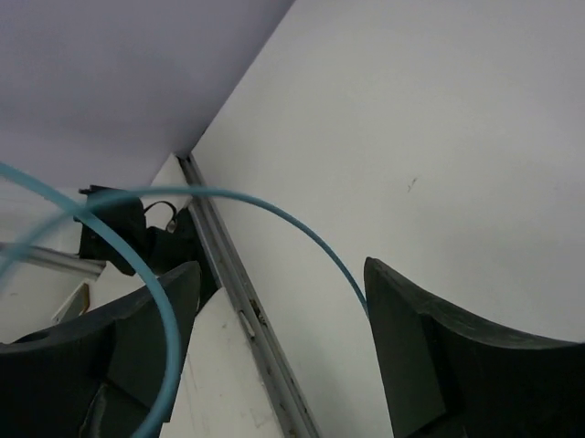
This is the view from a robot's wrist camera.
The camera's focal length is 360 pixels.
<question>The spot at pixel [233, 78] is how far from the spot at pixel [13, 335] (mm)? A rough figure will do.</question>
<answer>Looks like 782 millimetres.</answer>
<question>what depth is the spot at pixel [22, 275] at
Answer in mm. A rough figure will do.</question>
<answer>It's 757 millimetres away.</answer>
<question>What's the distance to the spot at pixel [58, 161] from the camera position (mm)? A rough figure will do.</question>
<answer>645 millimetres or so.</answer>
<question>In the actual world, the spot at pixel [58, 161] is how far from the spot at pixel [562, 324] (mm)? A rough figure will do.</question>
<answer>Roughly 747 millimetres.</answer>
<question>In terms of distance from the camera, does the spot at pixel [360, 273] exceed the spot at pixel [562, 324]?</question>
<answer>Yes.</answer>
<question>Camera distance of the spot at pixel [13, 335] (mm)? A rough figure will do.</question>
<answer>That's 839 millimetres.</answer>
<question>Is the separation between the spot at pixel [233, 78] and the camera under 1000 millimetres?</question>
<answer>Yes.</answer>
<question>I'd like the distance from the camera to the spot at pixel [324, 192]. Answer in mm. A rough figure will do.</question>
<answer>362 millimetres, roughly.</answer>
